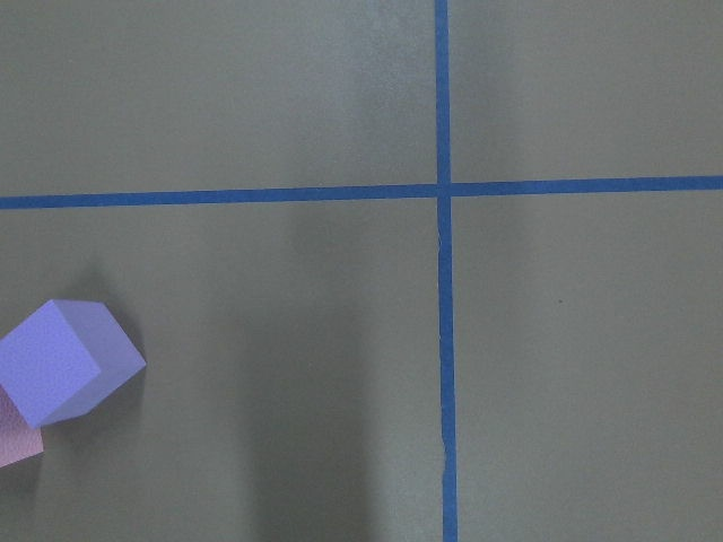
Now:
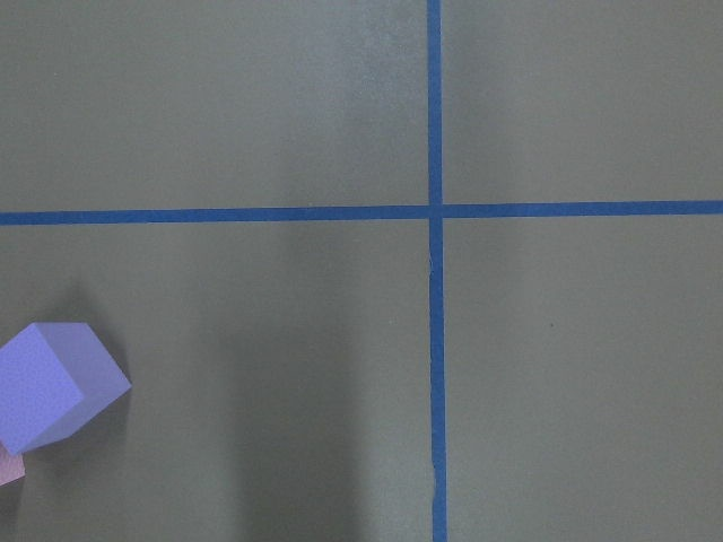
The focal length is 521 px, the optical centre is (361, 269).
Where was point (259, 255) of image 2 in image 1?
[270, 235]
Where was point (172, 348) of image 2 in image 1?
[185, 326]
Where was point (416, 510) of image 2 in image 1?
[426, 485]
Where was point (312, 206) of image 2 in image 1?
[321, 186]
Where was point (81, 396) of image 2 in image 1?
[98, 371]
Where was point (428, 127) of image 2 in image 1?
[436, 106]
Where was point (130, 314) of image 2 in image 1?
[144, 294]
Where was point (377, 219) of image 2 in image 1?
[386, 198]
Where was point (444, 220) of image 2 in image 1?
[452, 199]
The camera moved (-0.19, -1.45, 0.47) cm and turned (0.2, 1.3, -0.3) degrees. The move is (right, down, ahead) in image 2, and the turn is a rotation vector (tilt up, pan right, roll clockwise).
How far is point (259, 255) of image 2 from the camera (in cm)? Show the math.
Same point in image 1: (270, 235)
Lens distortion: small
With the camera's turn undone = (270, 235) rotated by (-0.2, -1.3, 0.3) degrees = (258, 236)
Parallax in y = 236 - 255 = -19 px
Pixels from centre = 236 - 269 = -33 px
Depth = (focal length * move down - pixels from centre * move ahead) / parallax = (521 * (-1.45) - (-33) * 0.47) / (-19) = (-755.45 - (-15.51)) / (-19) = -739.94 / (-19) = 38.9 cm
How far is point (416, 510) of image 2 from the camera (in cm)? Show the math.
Same point in image 1: (426, 485)
Lens distortion: small
With the camera's turn undone = (426, 485) rotated by (-0.2, -1.3, 0.3) degrees = (413, 487)
Parallax in y = 487 - 510 = -23 px
Pixels from centre = 487 - 269 = 218 px
Depth = (focal length * move down - pixels from centre * move ahead) / parallax = (521 * (-1.45) - 218 * 0.47) / (-23) = (-755.45 - 102.46) / (-23) = -857.91 / (-23) = 37.3 cm
